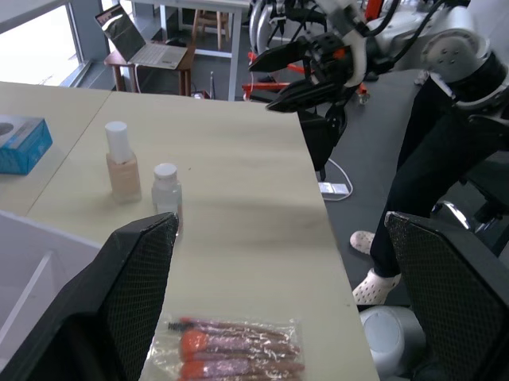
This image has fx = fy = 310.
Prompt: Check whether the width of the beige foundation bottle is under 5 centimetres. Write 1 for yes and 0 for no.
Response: 1

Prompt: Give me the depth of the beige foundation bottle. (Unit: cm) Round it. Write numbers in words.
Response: Thirty-eight centimetres

